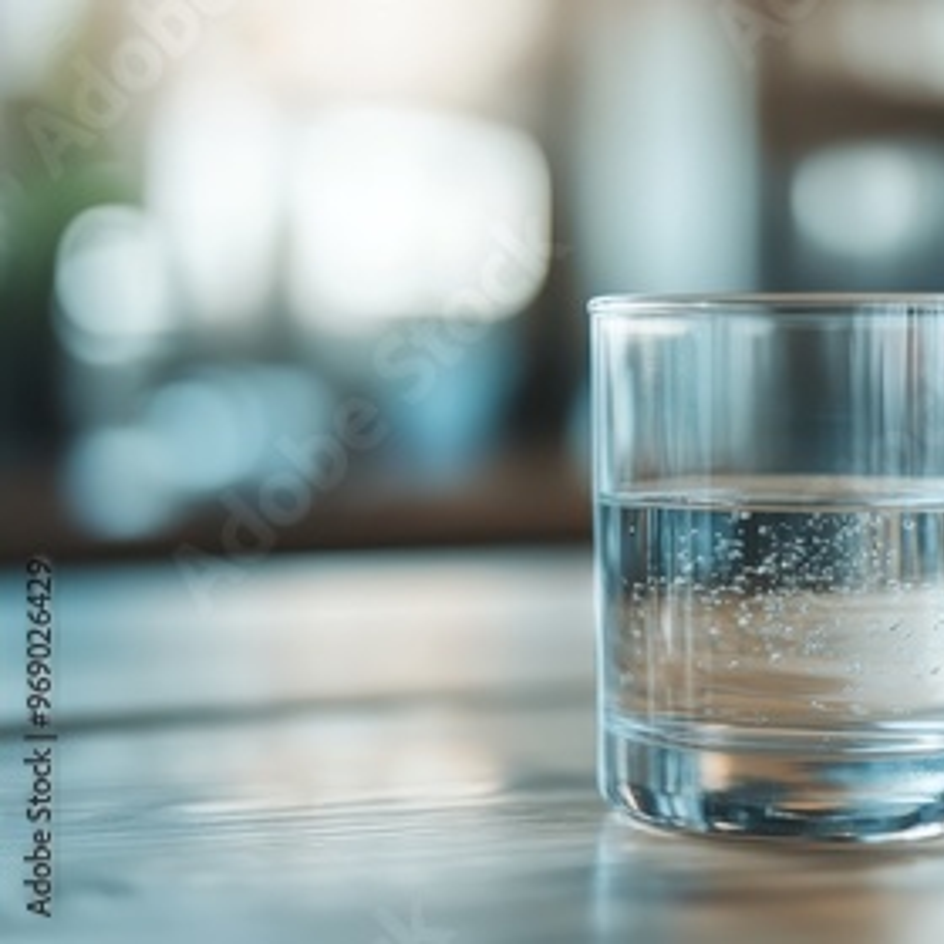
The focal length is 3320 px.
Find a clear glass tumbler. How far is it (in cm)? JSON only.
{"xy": [814, 561], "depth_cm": 58.9}
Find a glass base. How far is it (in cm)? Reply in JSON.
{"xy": [810, 790], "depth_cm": 58.9}
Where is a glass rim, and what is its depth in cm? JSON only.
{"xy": [810, 305], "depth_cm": 59.5}
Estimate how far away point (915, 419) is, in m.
0.602
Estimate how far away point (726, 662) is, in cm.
59.0
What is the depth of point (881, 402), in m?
0.602
